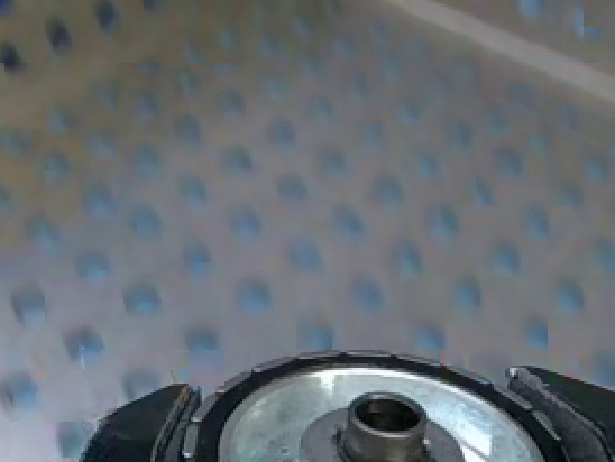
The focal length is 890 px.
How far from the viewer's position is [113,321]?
165 mm

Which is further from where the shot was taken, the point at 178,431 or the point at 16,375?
the point at 16,375

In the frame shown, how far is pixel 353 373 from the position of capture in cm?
9.0

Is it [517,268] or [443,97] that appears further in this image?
[443,97]

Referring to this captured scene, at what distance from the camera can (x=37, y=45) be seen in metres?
0.205

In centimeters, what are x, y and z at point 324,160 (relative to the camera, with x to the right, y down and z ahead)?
(0.3, -1.6, 21.1)

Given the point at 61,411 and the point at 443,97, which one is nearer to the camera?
the point at 61,411

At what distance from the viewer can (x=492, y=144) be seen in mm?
225

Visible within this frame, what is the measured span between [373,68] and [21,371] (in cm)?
13.2

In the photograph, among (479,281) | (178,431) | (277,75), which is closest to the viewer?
(178,431)

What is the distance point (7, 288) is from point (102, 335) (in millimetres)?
22

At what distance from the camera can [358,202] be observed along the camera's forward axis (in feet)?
0.661

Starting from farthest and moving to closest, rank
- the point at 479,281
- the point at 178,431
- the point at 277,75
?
the point at 277,75, the point at 479,281, the point at 178,431

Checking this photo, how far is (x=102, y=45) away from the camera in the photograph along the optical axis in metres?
0.223

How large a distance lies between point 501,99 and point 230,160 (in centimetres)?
7.8

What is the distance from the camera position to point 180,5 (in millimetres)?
240

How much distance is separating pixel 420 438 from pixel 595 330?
4.49 inches

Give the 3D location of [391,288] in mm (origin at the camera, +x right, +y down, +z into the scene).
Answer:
(17, 12, 182)

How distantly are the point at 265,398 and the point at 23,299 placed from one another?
0.313 feet

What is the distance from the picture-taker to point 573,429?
82 mm

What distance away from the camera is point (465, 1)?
10.31 inches

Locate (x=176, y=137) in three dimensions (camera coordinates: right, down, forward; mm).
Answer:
(-31, -22, 210)

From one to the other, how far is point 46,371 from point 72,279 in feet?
0.078
